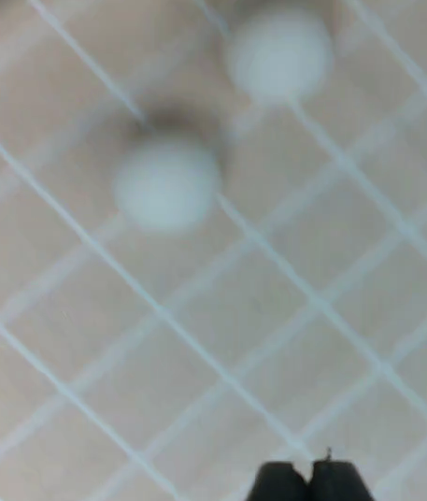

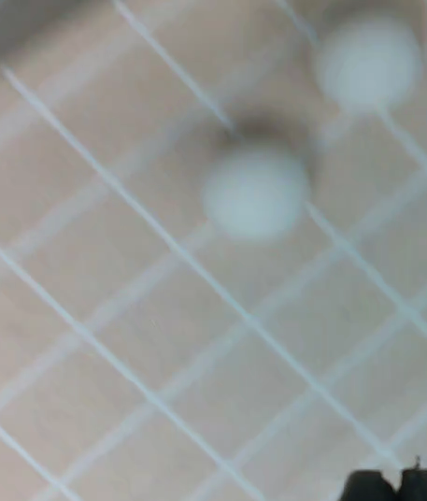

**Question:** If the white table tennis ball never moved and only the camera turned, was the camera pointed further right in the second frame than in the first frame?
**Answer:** no

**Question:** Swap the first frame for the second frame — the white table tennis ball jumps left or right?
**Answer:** right

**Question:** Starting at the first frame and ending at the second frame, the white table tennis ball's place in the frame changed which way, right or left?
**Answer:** right

